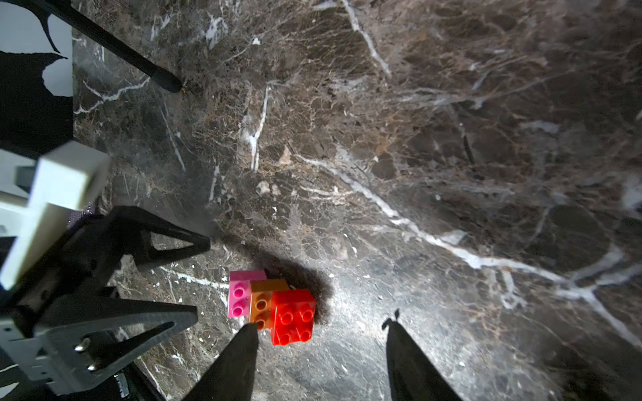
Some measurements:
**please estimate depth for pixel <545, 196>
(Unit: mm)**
118 millimeters

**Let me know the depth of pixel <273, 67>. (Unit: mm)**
196 millimeters

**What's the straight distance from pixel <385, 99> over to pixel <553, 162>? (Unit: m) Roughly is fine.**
0.10 meters

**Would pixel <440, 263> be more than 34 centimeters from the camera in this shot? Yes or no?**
no

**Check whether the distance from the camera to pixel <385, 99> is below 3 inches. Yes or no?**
no

